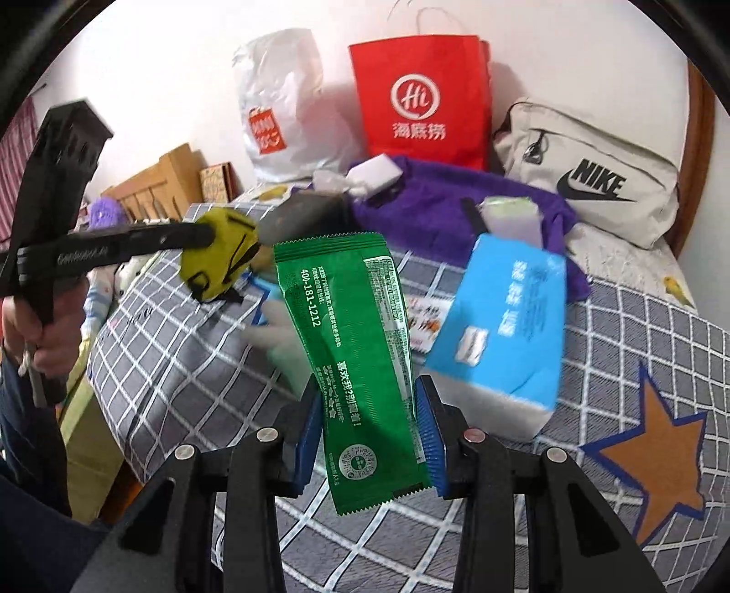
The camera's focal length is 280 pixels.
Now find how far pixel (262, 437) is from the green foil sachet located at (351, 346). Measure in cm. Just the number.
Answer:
5.2
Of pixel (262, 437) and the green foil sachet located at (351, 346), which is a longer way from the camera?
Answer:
green foil sachet located at (351, 346)
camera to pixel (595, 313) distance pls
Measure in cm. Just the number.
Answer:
22.2
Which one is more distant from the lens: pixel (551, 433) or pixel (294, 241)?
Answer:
pixel (551, 433)
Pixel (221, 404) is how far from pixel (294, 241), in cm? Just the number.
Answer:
18.1
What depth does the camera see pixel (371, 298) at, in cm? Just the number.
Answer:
12.2
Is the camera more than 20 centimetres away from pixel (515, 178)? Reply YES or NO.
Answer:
YES.
